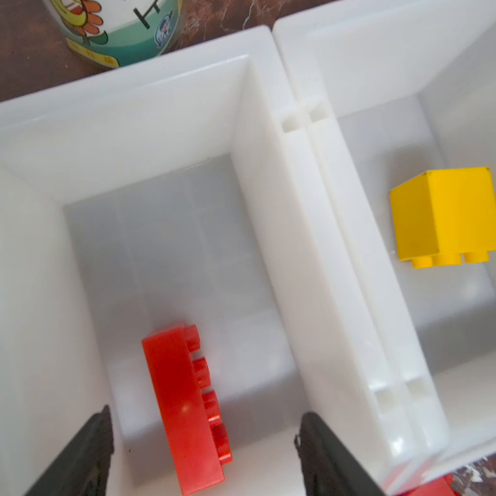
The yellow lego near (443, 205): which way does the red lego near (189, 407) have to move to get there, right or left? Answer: Right.
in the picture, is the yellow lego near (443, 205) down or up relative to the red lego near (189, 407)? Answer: Up.
